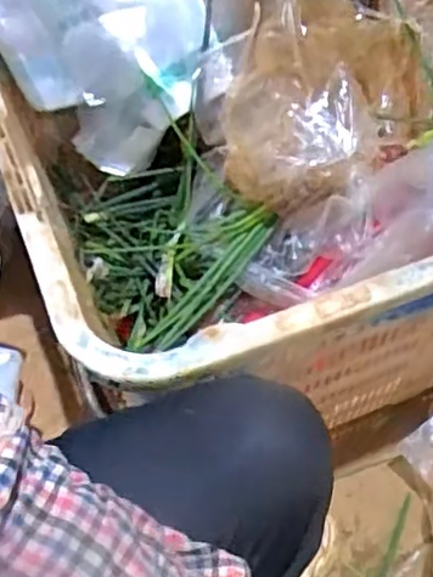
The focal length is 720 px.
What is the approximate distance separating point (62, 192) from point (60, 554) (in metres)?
0.572

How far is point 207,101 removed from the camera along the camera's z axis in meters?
0.763

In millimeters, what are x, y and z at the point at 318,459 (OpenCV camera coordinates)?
(64, 108, 437)

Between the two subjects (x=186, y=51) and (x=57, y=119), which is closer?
(x=186, y=51)

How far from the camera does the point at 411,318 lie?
64.2 cm

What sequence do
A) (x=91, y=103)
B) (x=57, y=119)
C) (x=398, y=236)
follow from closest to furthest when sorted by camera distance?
(x=398, y=236)
(x=91, y=103)
(x=57, y=119)

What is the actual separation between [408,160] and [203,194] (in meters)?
0.222

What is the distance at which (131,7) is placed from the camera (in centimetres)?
73.7

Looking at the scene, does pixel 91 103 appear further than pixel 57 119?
No

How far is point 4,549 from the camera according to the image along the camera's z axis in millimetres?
347

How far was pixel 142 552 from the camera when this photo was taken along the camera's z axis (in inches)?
14.43

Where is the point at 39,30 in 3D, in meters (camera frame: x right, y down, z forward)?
(-0.166, -0.246, 0.759)

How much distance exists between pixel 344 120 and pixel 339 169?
56mm

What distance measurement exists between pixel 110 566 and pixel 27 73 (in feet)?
1.782

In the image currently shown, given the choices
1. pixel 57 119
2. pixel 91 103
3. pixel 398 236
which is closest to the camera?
pixel 398 236

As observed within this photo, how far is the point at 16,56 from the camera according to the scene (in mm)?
745

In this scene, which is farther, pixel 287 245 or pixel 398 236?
pixel 287 245

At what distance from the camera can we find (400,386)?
2.621 ft

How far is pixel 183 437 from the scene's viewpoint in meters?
0.458

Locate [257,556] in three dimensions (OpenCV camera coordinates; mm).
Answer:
(26, 175, 451)

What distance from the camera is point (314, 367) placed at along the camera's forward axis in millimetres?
646

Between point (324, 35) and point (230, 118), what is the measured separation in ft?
0.420
